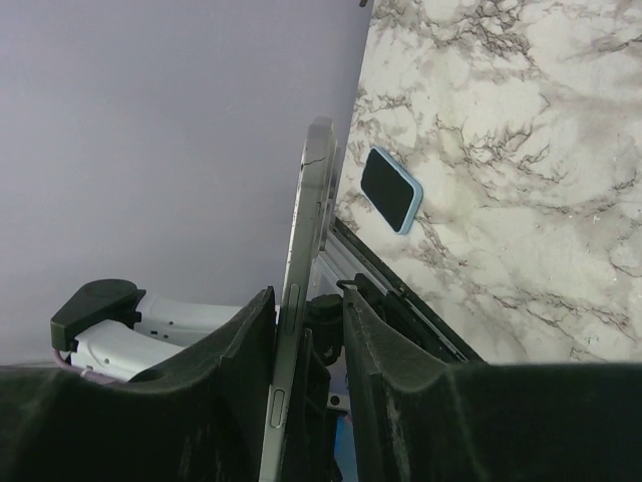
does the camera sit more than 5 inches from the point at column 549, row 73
yes
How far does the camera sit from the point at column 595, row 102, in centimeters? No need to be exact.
30 centimeters
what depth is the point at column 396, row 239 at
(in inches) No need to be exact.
22 inches
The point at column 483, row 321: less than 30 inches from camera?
yes
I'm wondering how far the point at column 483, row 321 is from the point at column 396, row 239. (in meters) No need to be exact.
0.19 meters
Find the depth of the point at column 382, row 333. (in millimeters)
97 millimeters
